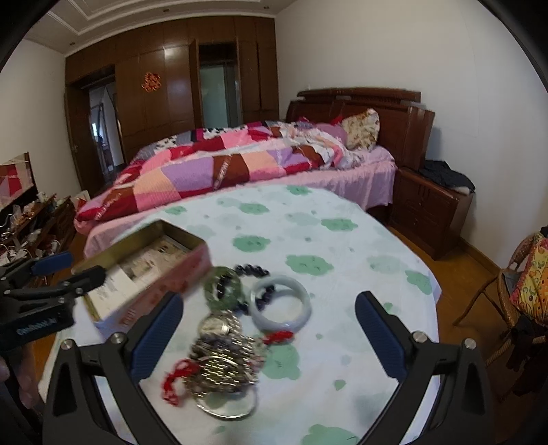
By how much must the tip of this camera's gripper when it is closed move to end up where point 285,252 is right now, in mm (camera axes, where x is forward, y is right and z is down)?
(199, 27, -7)

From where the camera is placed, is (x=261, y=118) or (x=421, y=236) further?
(x=261, y=118)

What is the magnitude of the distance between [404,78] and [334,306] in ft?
6.241

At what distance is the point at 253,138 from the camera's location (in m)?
1.262

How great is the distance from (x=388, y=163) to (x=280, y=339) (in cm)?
147.0

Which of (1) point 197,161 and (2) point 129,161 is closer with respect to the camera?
(1) point 197,161

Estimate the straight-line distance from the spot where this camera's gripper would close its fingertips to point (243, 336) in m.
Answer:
0.110

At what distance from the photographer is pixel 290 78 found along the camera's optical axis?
100.06 inches

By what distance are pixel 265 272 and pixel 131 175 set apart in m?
1.243

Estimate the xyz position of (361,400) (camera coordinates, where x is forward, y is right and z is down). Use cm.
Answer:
(12.9, 8.5, 15.0)

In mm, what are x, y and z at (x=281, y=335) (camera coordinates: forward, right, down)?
(200, 14, 106)

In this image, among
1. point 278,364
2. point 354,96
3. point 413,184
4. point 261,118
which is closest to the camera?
point 278,364

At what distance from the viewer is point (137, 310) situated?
20.2 cm

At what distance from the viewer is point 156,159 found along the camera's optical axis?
1.032 metres

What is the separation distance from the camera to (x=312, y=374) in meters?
0.165

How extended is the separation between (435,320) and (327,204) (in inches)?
12.66

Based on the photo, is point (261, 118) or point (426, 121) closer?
point (426, 121)

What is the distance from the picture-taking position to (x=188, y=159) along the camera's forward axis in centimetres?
100.8

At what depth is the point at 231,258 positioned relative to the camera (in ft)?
1.068

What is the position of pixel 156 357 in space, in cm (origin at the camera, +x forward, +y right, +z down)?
(7.1, -4.9, 5.5)

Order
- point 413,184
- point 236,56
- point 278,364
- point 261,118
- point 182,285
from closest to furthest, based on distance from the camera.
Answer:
point 278,364, point 182,285, point 413,184, point 236,56, point 261,118

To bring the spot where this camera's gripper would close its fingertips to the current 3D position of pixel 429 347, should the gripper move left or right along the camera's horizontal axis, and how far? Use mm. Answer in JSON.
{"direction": "right", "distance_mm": 60}

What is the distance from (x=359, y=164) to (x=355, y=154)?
9.4 cm

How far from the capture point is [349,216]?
391 mm

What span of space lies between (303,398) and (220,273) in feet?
0.637

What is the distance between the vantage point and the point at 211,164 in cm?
93.7

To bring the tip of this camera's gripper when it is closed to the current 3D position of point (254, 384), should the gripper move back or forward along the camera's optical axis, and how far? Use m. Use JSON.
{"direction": "forward", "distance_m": 0.026}
